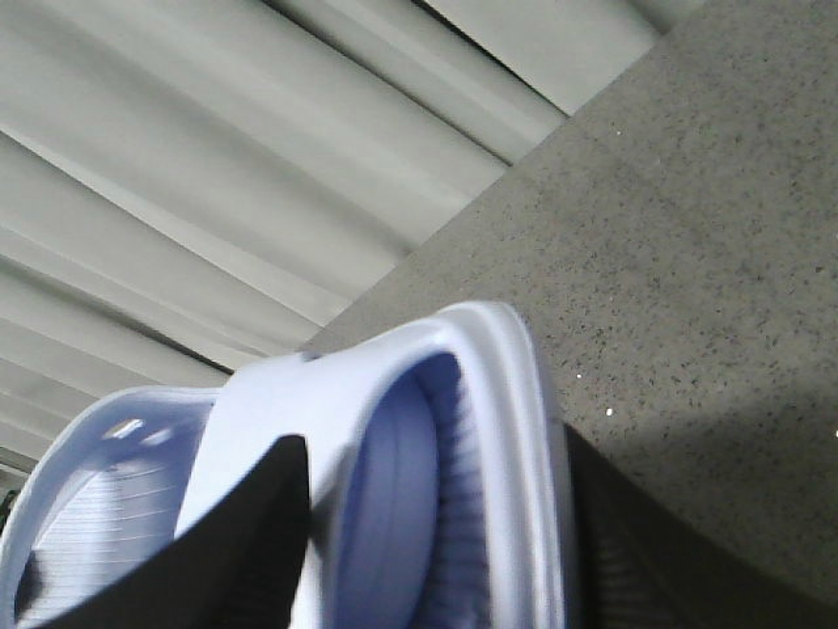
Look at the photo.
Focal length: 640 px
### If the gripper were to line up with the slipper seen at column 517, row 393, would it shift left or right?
Right

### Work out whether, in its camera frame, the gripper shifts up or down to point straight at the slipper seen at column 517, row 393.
Up

